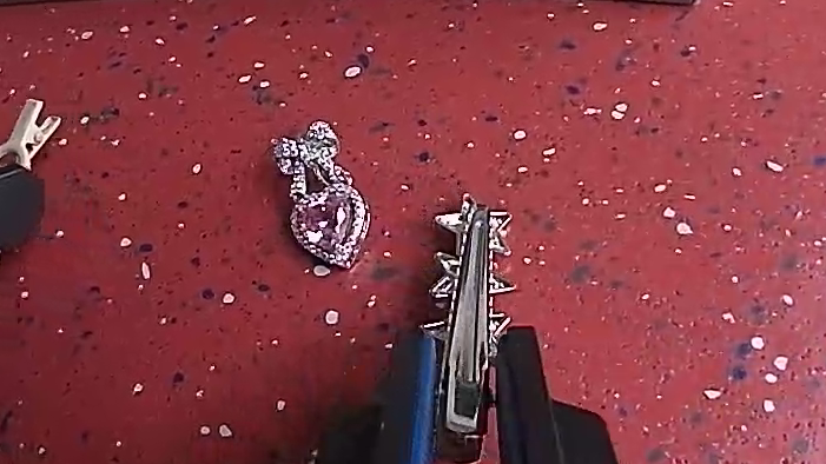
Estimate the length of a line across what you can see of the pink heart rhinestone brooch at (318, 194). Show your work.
True size ≈ 3.2 cm
Edges: (294, 138), (348, 265)
Size in the image = √((348 - 294)² + (265 - 138)²) = 138 px
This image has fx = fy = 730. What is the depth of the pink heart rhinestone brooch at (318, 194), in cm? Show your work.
Distance = focal length · true size / size in the image = 730 · 3.2 / 138 = 16.9 cm
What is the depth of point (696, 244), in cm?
15.6
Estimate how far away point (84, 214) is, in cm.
17.6
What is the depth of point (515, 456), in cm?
8.4
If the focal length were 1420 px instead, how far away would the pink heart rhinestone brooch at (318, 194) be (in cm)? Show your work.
Distance = focal length · true size / size in the image = 1420 · 3.2 / 138 = 32.9 cm
